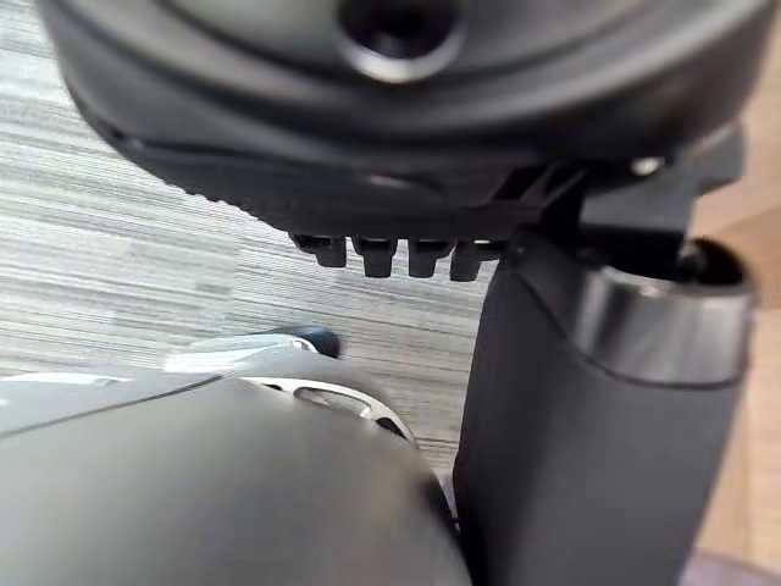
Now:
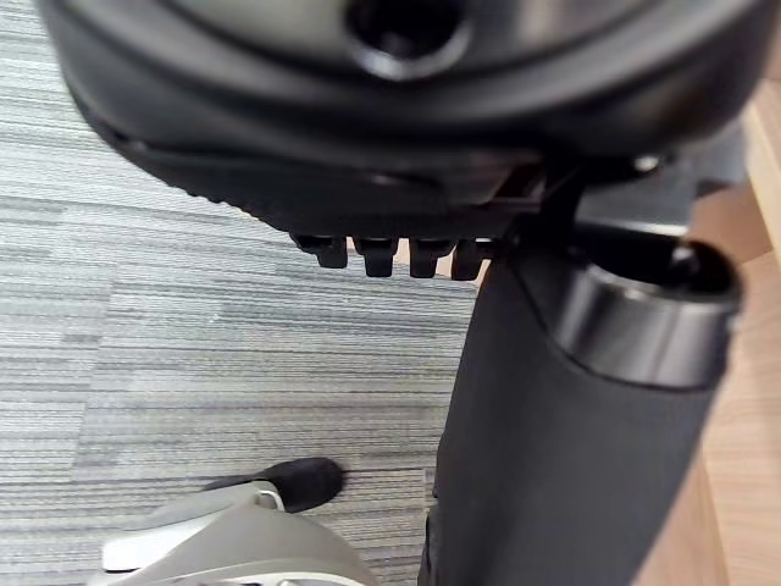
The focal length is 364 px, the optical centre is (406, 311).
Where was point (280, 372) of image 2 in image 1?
[392, 337]
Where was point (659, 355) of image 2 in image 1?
moved
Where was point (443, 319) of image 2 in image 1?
hidden
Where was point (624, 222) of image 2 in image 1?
moved
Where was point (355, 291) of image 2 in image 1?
hidden
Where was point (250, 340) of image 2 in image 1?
[367, 304]
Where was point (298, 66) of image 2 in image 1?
on the gripper
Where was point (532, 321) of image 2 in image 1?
on the gripper
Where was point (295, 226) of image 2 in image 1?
on the gripper
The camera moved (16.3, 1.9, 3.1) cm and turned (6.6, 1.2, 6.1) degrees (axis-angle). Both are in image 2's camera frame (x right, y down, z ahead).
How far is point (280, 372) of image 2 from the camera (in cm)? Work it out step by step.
In image 1: (392, 337)
Lens distortion: small
Corrected for the turn = (392, 337) rotated by (-6.6, -1.2, -6.1) degrees = (389, 381)
Disparity in x = 389 - 280 = 109 px
Pixels from centre = 389 - 406 = -17 px
Depth = (focal length · move right - pixels from centre · move ahead) / disparity = (364 · 16.3 - (-17) · 3.1) / 109 = (5933.2 - (-52.7)) / 109 = 5985.9 / 109 = 54.9 cm
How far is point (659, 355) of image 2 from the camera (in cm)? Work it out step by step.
In image 1: it moved, so can't triangulate
Estimated depth ≈ 4.2 cm
